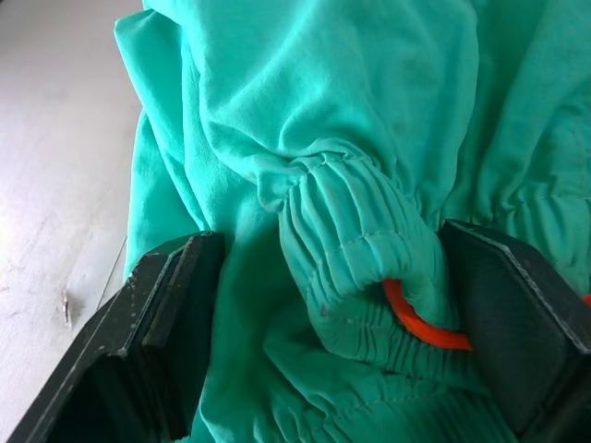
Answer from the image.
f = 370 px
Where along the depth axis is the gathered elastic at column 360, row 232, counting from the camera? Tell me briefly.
7.0 cm, roughly.
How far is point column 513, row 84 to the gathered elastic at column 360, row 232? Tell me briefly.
About 6.1 cm.
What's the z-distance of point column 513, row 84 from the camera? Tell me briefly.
About 9.2 cm from the camera.
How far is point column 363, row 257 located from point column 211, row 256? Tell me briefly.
3.6 cm
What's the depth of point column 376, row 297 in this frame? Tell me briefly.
8.0 cm.
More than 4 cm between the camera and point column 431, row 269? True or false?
True.
